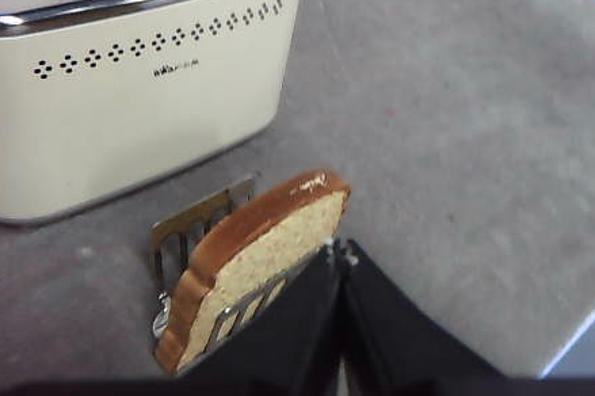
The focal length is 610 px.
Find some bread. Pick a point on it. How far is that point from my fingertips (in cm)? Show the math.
Where the fingertips would meet: pixel (340, 260), depth ≈ 13.3 cm
Bread: pixel (286, 223), depth ≈ 31.0 cm
Forward = object depth - fingertip depth = 31.0 - 13.3 = 17.7 cm
Right of the fingertips ≈ -2.7 cm
Down from the fingertips ≈ 1.7 cm
Total distance = √(forward² + right² + down²) = √(17.7² + (-2.7)² + 1.7²) = 18.0 cm
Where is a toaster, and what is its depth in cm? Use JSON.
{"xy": [96, 21], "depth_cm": 33.5}
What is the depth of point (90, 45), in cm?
34.1
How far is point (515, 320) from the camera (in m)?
0.461
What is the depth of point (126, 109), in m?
0.391
